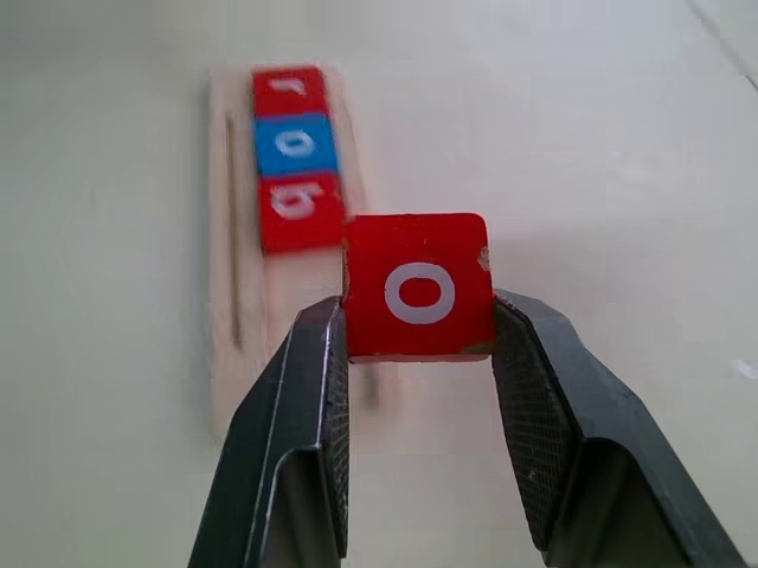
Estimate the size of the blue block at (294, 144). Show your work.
Actual size ≈ 3.1 cm
Endpoints: (256, 147), (333, 141)
Apparent size = √((333 − 256)² + (147 − 141)²) = 77 px
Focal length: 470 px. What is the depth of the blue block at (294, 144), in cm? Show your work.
Distance = focal length × actual size ÷ apparent size = 470 × 3.1 ÷ 77 = 18.9 cm
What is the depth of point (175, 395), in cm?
15.0
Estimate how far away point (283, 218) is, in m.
0.173
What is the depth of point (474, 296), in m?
0.096
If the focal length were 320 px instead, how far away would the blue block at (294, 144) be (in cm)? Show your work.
Distance = focal length × actual size ÷ apparent size = 320 × 3.1 ÷ 77 = 12.9 cm
